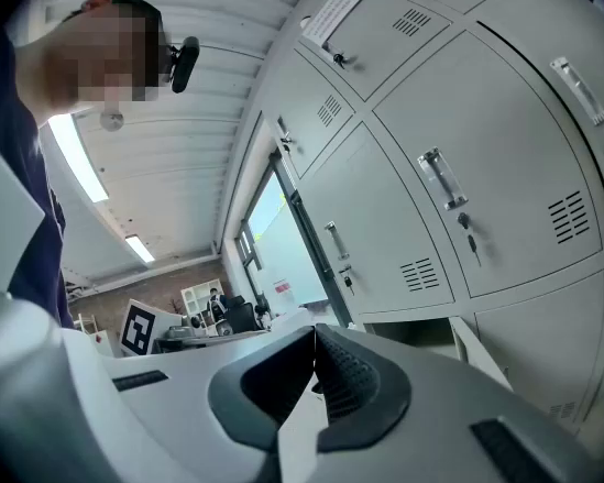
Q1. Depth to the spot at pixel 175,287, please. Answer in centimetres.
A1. 353.8 cm

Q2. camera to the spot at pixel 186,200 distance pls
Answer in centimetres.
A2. 240.5 cm

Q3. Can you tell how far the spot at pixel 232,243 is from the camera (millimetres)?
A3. 3841 mm

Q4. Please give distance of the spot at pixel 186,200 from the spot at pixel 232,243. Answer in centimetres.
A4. 161.8 cm

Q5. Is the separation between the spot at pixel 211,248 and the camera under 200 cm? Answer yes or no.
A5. no

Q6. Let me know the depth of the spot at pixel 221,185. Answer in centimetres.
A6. 248.6 cm

